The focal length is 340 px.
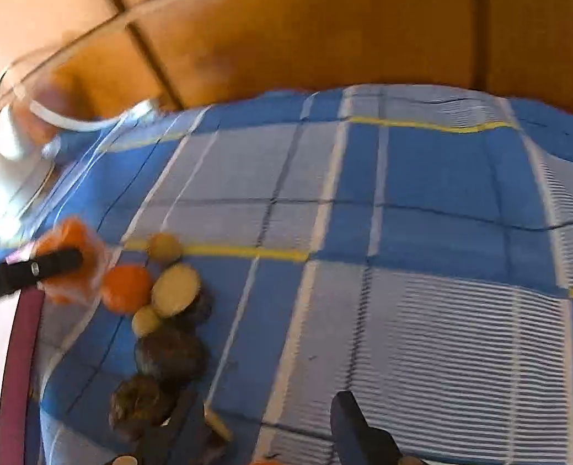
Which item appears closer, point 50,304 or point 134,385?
point 134,385

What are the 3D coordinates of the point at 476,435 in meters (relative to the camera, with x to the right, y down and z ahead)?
(0.098, 0.094, 0.127)

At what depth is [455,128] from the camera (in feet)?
0.887

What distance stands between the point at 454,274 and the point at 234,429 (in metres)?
0.158

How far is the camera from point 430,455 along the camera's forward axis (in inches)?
5.00

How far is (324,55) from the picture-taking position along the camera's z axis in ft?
1.138

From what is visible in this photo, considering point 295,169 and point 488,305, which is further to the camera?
point 295,169

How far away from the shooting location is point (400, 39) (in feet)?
1.008

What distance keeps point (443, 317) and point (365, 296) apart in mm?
47

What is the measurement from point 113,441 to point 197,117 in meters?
0.349

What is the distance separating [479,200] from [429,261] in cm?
7.0

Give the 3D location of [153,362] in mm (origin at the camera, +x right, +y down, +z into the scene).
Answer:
(-76, 71, 170)

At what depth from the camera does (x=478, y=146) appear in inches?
9.84

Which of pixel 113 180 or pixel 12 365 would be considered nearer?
pixel 12 365

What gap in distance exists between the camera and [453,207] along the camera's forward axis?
0.218m

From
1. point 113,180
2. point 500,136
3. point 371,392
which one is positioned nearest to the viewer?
point 371,392

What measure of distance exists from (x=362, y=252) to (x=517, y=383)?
124 millimetres

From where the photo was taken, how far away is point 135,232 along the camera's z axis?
0.281 meters

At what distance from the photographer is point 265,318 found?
0.199 metres

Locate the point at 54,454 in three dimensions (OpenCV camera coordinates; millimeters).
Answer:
(-157, 139, 150)

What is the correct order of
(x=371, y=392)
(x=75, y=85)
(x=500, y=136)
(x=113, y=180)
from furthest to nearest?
(x=75, y=85), (x=113, y=180), (x=500, y=136), (x=371, y=392)

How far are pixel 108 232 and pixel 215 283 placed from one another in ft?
0.459

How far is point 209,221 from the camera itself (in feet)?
0.867
